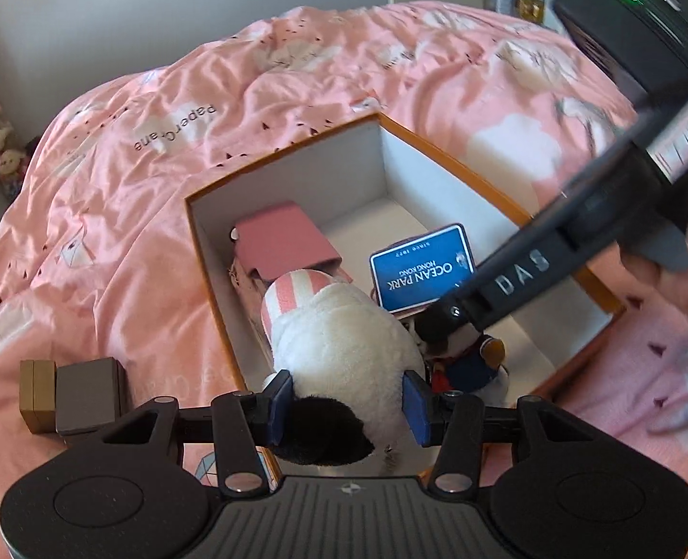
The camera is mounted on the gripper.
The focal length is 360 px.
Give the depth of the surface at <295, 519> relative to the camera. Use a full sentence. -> Looking through the camera, the surface at <295, 519> is about 5.0 centimetres away.
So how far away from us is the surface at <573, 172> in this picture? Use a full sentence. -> The distance from the camera to the surface at <573, 172> is 25.7 centimetres.
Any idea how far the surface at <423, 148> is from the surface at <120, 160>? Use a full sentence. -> The distance separating the surface at <423, 148> and the surface at <120, 160> is roughly 51.5 centimetres.
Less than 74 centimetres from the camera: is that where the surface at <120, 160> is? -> yep
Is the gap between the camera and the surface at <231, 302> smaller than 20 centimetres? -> nope
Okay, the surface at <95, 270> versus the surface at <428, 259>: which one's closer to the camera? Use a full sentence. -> When the surface at <95, 270> and the surface at <428, 259> are compared by distance to the camera, the closer is the surface at <428, 259>.
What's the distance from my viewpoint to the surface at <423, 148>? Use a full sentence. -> From where the picture was taken, the surface at <423, 148> is about 29.5 centimetres away.
